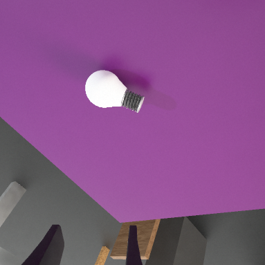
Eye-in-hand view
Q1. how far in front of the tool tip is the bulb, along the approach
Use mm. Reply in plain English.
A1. Roughly 152 mm.

